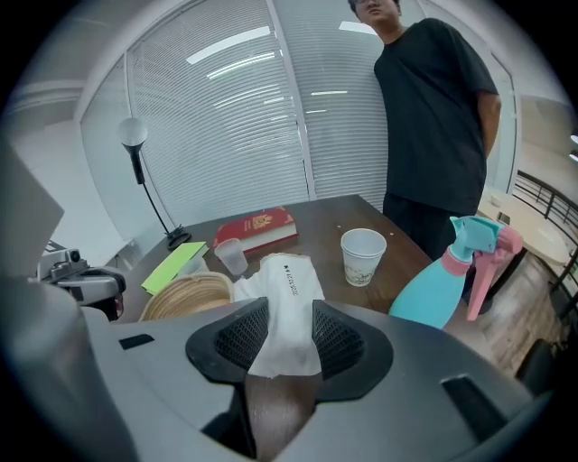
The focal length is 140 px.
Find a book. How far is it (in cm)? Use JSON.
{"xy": [274, 225], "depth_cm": 41.6}
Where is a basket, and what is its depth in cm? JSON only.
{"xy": [197, 292], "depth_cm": 22.9}
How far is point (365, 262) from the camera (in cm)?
19.4
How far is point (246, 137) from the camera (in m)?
0.61
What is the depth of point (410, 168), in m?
0.35
